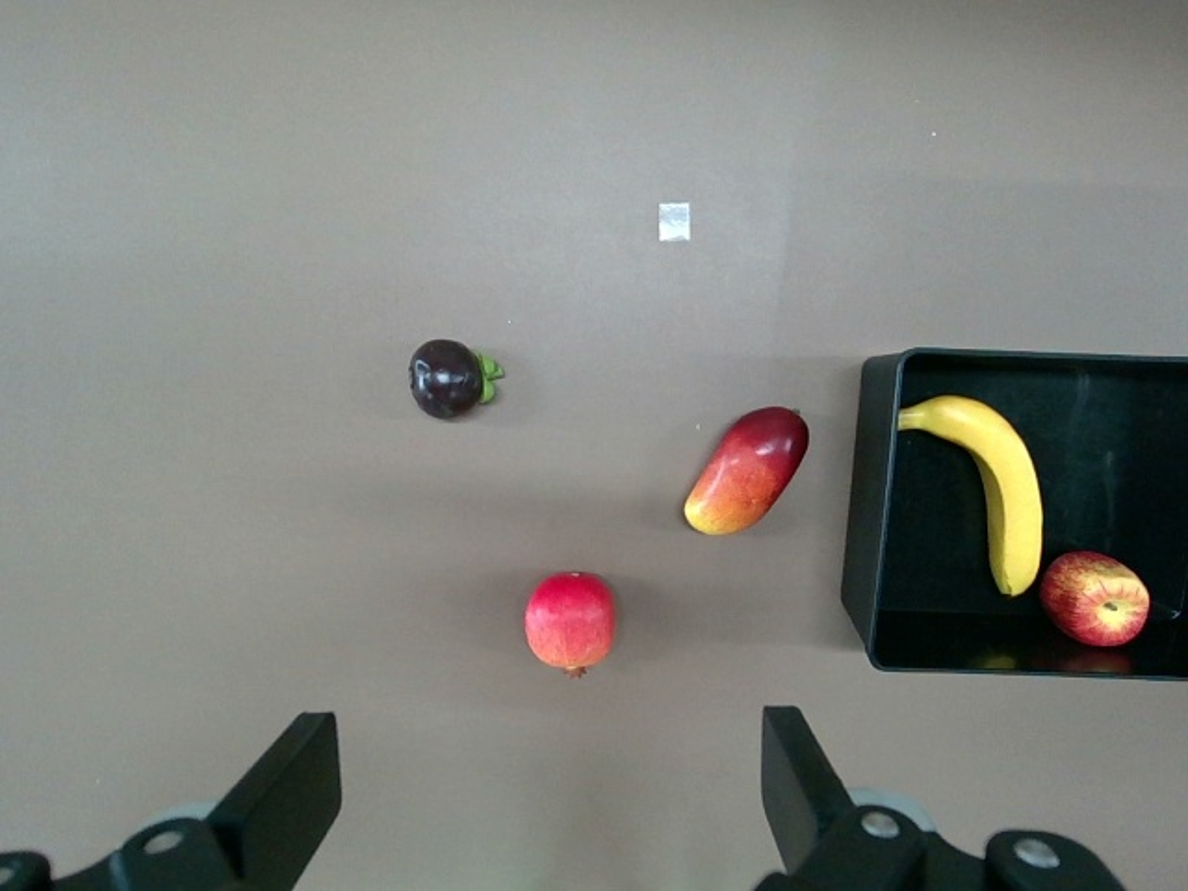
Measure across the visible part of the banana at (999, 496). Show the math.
Real size ≈ 16.1 cm
Edges: (937, 398), (1039, 560)
Apparent size = √((1039 − 937)² + (560 − 398)²) = 191 px
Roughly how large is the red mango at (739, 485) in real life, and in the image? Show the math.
Real size ≈ 11.5 cm
Edges: (711, 534), (785, 409)
Apparent size = √((785 − 711)² + (534 − 409)²) = 145 px
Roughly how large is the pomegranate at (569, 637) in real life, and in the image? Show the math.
Real size ≈ 8.2 cm
Edges: (569, 572), (569, 674)
Apparent size = 674 − 572 = 102 px
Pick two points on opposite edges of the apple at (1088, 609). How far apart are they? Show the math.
Real size ≈ 7.1 cm
Edges: (1075, 637), (1114, 559)
Apparent size = √((1114 − 1075)² + (637 − 559)²) = 87 px
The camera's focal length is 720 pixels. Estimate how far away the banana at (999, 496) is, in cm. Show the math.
Distance = focal length × real size / apparent size = 720 × 16.1 / 191 = 60.7 cm
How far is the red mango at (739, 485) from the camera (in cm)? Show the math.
Distance = focal length × real size / apparent size = 720 × 11.5 / 145 = 57.1 cm
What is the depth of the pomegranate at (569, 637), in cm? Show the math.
Distance = focal length × real size / apparent size = 720 × 8.2 / 102 = 57.9 cm
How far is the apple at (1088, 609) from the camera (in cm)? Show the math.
Distance = focal length × real size / apparent size = 720 × 7.1 / 87 = 58.8 cm
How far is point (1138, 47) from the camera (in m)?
0.56
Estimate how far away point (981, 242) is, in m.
0.58
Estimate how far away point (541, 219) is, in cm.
58.2
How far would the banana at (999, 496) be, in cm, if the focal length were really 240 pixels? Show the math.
Distance = focal length × real size / apparent size = 240 × 16.1 / 191 = 20.2 cm
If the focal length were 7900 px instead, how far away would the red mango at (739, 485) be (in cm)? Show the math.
Distance = focal length × real size / apparent size = 7900 × 11.5 / 145 = 626.6 cm
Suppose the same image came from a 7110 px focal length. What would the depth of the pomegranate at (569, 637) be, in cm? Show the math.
Distance = focal length × real size / apparent size = 7110 × 8.2 / 102 = 571.6 cm
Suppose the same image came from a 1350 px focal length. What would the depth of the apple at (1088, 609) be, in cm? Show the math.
Distance = focal length × real size / apparent size = 1350 × 7.1 / 87 = 110.2 cm
